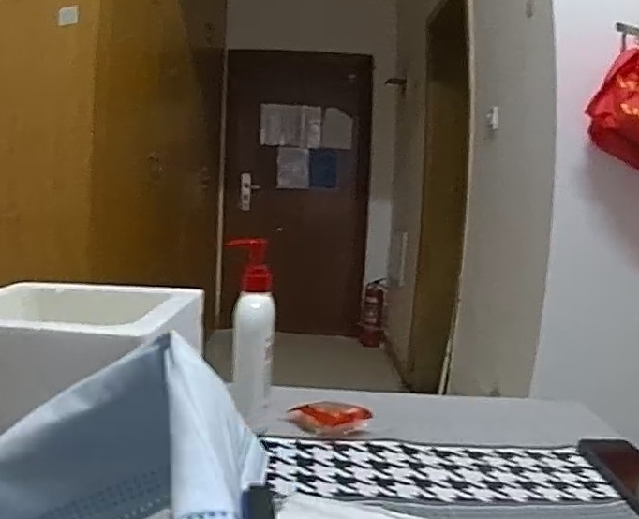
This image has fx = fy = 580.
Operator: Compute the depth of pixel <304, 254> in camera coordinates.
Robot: About 4075 millimeters.
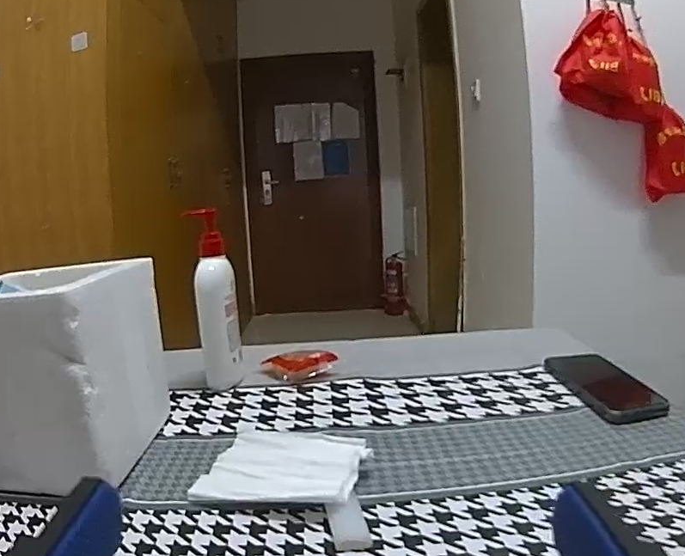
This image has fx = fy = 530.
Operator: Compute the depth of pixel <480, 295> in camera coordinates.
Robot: About 2055 millimeters.
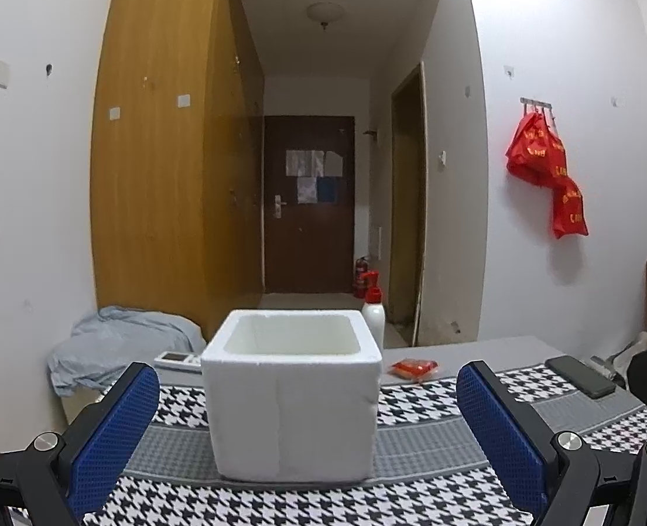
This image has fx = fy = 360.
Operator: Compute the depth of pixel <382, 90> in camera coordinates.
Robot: About 3256 millimeters.
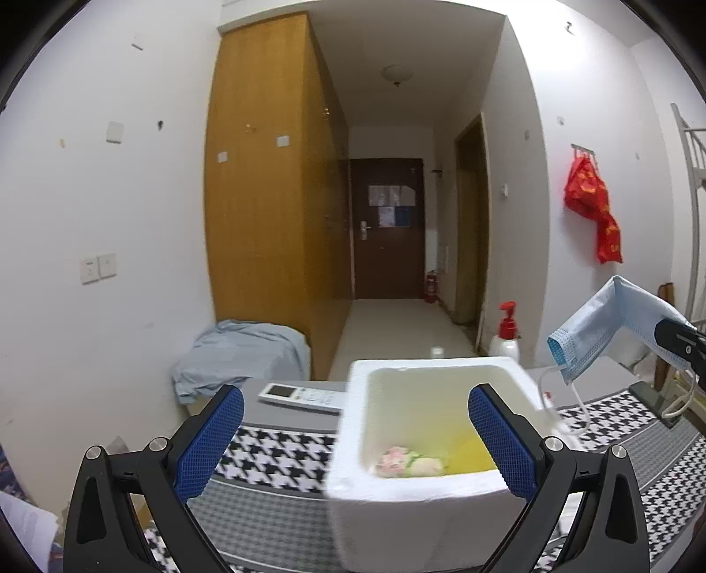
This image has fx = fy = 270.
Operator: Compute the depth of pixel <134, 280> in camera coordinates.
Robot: About 815 millimeters.
